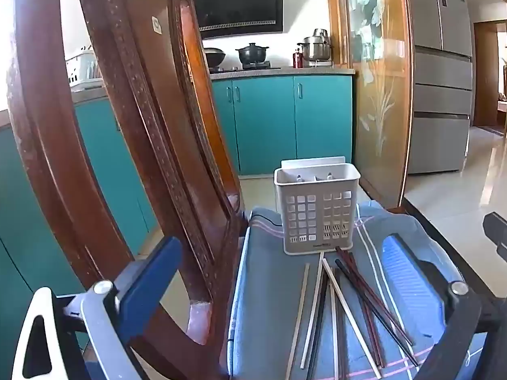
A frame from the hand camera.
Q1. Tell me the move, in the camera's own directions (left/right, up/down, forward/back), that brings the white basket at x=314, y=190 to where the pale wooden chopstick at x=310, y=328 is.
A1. left: 1.5 centimeters; down: 18.7 centimeters; back: 11.4 centimeters

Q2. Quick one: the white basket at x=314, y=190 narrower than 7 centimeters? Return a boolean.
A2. false

